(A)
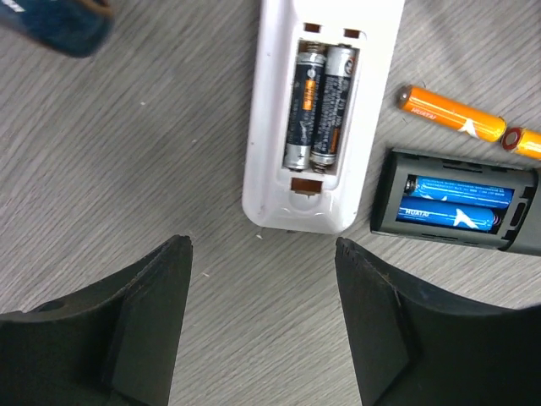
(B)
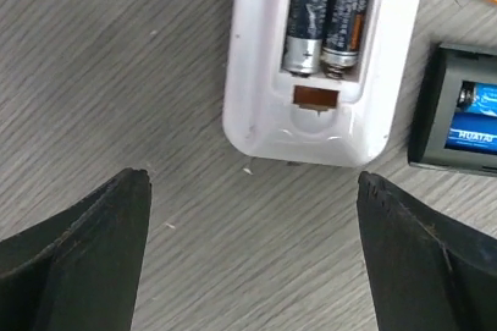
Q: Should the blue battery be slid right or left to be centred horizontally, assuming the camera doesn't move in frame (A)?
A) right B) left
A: B)
